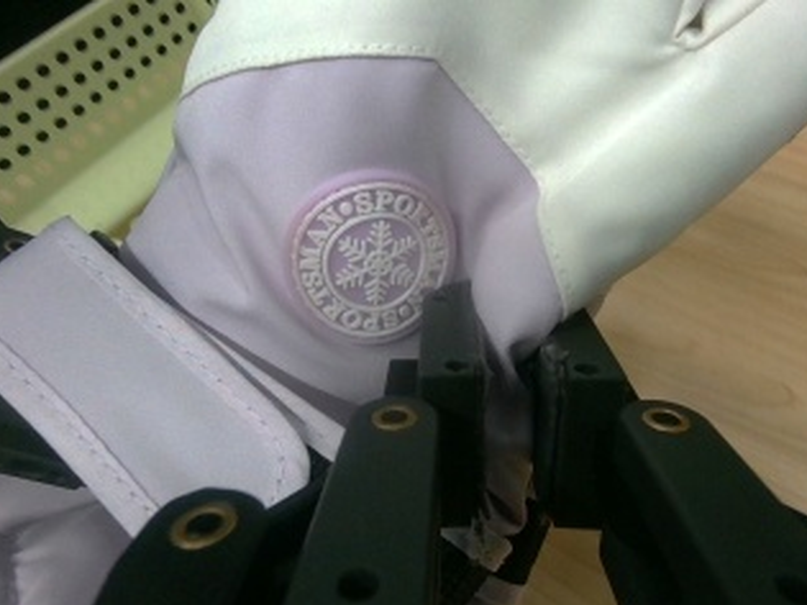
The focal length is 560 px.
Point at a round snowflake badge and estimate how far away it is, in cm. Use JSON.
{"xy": [372, 260], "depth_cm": 8.4}
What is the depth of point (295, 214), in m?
0.080
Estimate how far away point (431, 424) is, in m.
0.067
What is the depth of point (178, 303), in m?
0.087
